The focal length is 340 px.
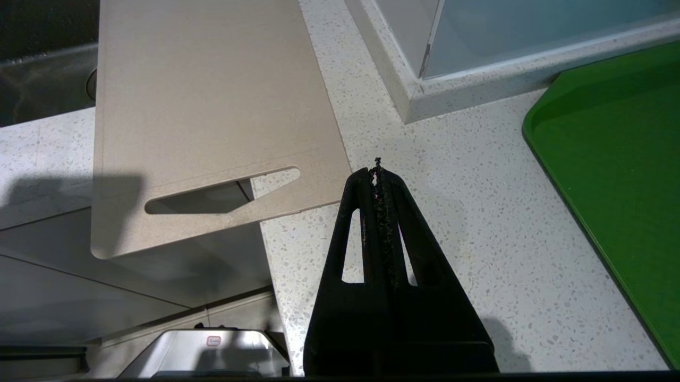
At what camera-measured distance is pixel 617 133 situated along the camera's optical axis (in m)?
0.35

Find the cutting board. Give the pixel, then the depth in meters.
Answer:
(212, 105), 0.363 meters

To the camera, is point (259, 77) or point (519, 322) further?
point (259, 77)

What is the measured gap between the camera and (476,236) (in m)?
0.30

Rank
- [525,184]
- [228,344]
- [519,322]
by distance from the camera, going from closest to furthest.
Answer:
[519,322]
[525,184]
[228,344]

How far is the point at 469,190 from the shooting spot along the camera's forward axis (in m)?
0.32

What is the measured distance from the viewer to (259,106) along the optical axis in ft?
1.19

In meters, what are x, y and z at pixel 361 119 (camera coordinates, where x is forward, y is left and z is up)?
(0.358, -0.025, 0.079)

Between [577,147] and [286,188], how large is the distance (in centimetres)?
29.9

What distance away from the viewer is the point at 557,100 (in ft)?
1.17

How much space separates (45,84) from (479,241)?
2.850 feet

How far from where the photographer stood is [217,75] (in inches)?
15.01

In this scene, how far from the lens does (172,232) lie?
0.999ft

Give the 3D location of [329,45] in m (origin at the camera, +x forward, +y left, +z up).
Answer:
(0.404, 0.009, 0.177)

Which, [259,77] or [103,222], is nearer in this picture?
[103,222]

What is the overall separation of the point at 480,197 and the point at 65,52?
0.87 metres

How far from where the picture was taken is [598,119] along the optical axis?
0.36 meters
